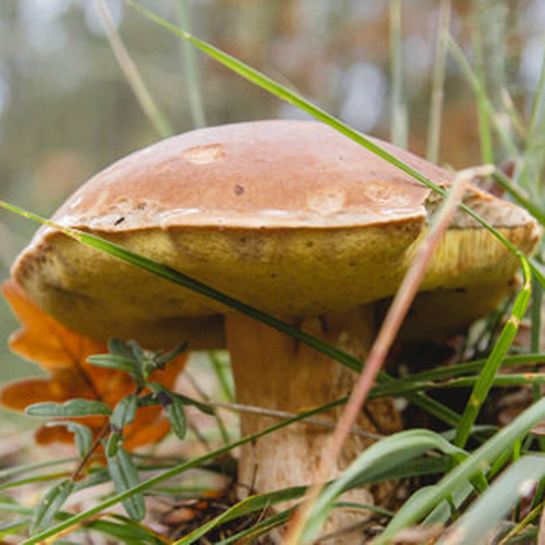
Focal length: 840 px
The mushroom seen at [271, 262] is it farther from camera than the orange leaf seen at [75, 375]?
No.
The point at [28, 327] is it farther from camera than the green leaf seen at [68, 409]?
Yes.
how far the orange leaf seen at [75, 375] from the green leaf seen at [68, 409]
(in inches)
Roughly 3.2in.
Roughly how far is the mushroom seen at [271, 262] from the green grass blade seen at [186, 284] in the actual scene? (in inches)
Roughly 0.9in.
depth of the green grass blade seen at [186, 284]
(in inches)
Roughly 7.8in.
From where this photo was taken, how far away is the point at [369, 253]? (in inches)
Roughly 7.4in.
